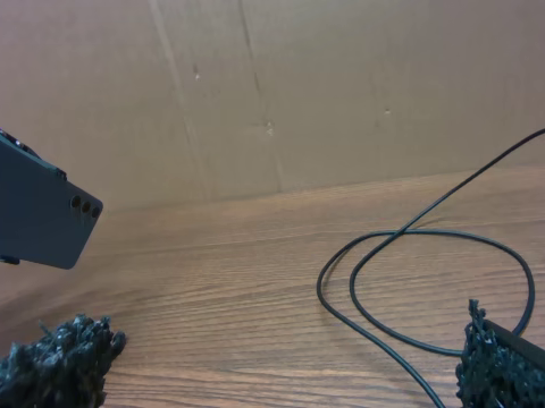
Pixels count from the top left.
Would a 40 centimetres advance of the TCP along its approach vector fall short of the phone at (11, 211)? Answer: No.
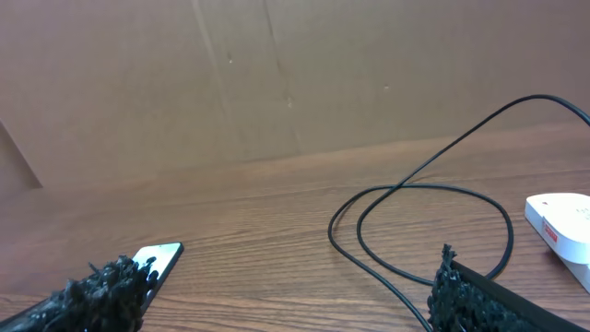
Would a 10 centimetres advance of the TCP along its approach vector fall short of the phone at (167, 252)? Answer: Yes.
